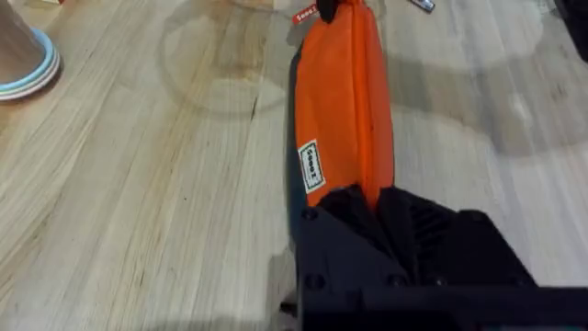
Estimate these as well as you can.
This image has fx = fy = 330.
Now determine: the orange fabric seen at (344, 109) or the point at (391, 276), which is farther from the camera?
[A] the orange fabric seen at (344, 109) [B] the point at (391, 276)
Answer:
A
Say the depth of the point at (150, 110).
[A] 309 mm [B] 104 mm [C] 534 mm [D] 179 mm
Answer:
A
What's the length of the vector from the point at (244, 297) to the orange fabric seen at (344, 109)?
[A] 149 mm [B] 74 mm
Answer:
A
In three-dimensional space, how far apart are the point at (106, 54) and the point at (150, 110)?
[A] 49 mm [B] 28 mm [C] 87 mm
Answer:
C
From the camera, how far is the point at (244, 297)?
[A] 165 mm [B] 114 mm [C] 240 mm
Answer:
C
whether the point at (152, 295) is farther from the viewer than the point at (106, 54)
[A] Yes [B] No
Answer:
B
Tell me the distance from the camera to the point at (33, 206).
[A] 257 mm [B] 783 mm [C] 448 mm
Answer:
A
